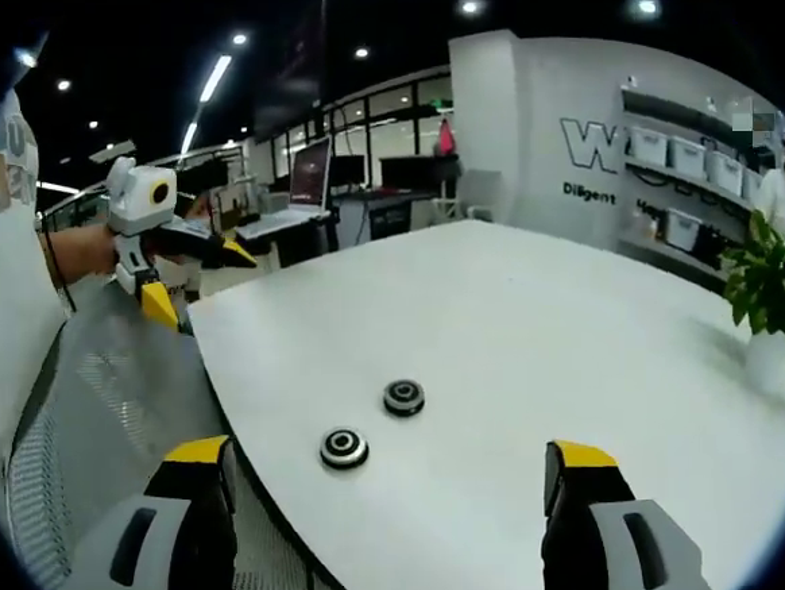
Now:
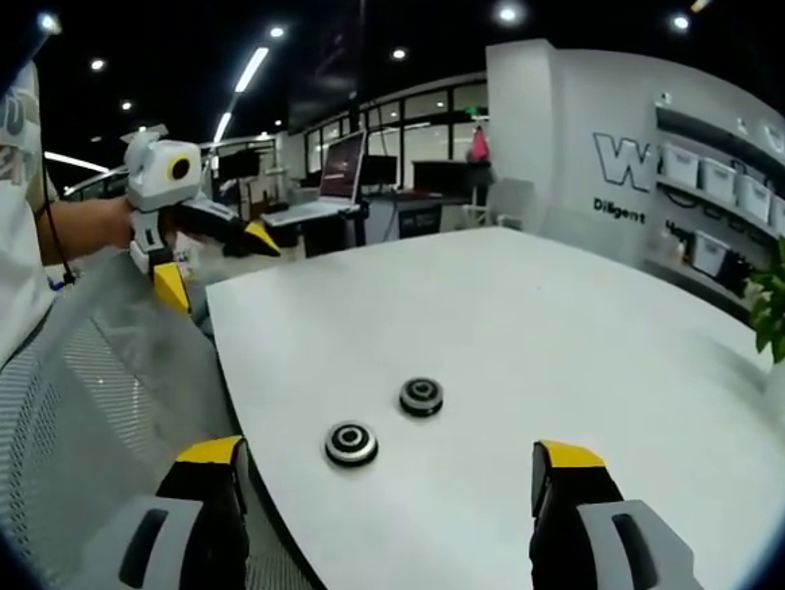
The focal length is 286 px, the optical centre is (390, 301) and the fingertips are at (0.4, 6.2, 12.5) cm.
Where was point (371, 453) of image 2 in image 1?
[362, 455]
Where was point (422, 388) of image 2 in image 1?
[404, 389]
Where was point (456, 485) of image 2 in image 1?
[444, 479]
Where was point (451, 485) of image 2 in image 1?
[439, 479]
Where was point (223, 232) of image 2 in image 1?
[201, 250]
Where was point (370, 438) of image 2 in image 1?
[360, 441]
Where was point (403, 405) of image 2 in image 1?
[387, 407]
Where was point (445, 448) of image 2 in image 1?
[433, 446]
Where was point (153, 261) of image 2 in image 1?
[139, 281]
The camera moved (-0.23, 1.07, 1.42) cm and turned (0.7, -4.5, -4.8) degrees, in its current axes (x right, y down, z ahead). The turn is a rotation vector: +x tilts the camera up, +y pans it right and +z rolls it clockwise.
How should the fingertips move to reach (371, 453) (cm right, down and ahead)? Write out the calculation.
In image 1: (362, 455)
Lens distortion: too large to triangulate
Depth by eye: about 20.8 cm
Right of the camera: about -1.6 cm
Down from the camera: about 12.3 cm
From the fingertips = (right, down, depth) - fingertips = (-1.6, 12.3, 20.8) - (0.4, 6.2, 12.5) = (-2.0, 6.1, 8.3) cm
Between the fingers? no
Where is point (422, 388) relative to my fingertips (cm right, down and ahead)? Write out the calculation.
In image 1: (404, 389)
Lens distortion: small
Corrected for the turn = (404, 389) rotated by (-0.7, 4.5, 4.8) degrees = (419, 395)
Parallax in y = 395 - 388 = 7 px, too small to triangulate
Depth by eye: about 27.0 cm
Right of the camera: about 3.1 cm
Down from the camera: about 8.5 cm
From the fingertips = (right, down, depth) - fingertips = (3.1, 8.5, 27.0) - (0.4, 6.2, 12.5) = (2.7, 2.3, 14.5) cm
Between the fingers? no
